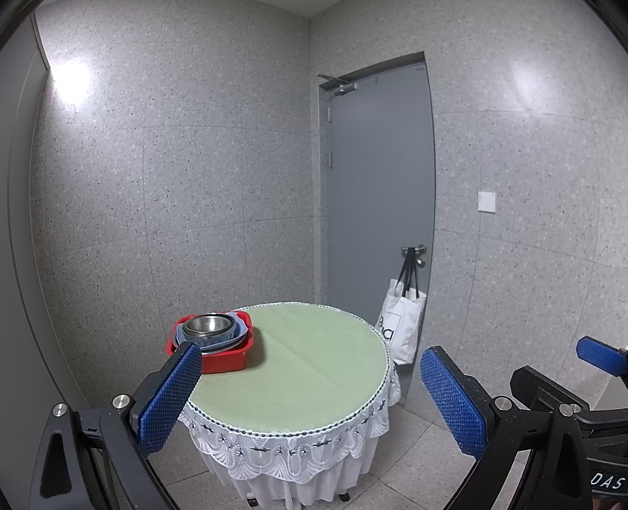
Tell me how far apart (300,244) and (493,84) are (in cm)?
143.9

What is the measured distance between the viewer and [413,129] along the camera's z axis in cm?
105.6

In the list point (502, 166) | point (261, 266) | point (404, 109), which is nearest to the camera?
point (502, 166)

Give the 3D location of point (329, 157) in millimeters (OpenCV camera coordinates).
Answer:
(99, -610, 1547)

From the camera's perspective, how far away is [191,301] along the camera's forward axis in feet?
4.173

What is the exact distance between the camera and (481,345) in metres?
0.908

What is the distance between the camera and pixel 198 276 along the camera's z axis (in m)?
1.283

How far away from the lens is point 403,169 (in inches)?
45.03

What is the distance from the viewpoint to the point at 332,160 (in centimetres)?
150.5

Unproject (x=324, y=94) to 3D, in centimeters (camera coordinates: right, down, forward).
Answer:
(7.6, -105.3, 146.9)

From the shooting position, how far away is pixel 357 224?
142.8cm

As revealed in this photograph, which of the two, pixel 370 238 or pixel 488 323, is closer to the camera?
pixel 488 323

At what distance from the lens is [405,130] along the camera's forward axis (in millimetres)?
1092

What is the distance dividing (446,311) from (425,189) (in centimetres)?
55.7

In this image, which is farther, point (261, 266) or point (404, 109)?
point (261, 266)

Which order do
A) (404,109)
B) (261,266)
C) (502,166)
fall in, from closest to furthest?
(502,166) < (404,109) < (261,266)

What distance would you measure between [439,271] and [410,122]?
0.711m

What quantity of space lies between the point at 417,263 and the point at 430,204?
279 millimetres

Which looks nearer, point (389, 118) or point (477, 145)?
point (477, 145)

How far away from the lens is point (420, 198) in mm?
1100

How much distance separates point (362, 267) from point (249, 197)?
29.37 inches

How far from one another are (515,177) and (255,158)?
4.266ft

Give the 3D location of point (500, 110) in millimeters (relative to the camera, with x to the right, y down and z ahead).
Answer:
(751, -574, 714)
